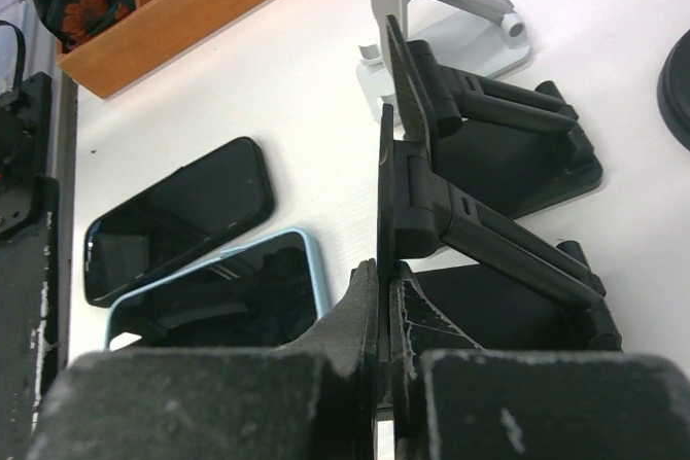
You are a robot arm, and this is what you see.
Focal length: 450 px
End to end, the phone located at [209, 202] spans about 0.151 metres.
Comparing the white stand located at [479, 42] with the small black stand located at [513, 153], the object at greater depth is the white stand.
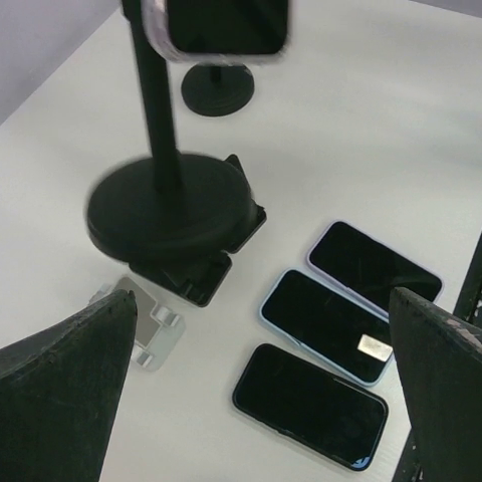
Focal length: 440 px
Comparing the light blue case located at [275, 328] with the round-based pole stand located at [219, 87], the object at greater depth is the round-based pole stand.
